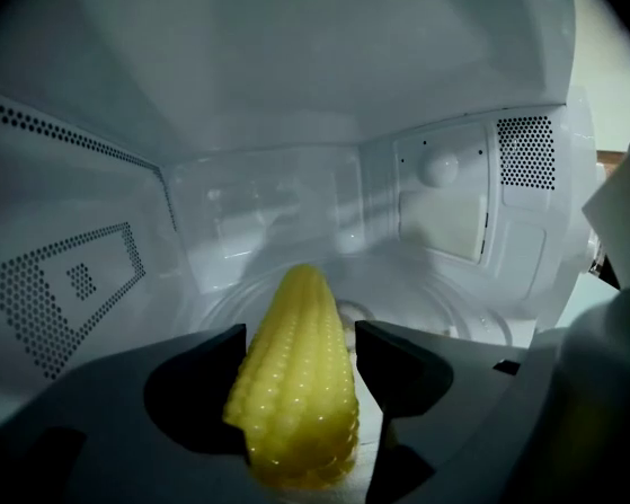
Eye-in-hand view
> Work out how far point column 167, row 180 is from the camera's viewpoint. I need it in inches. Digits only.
6.0
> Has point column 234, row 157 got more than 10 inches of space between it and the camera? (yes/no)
no
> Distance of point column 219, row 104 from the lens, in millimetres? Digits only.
92
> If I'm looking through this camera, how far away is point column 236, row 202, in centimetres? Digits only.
20.5
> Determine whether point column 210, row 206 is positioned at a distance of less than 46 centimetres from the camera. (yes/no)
yes
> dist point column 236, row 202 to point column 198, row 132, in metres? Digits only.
0.100
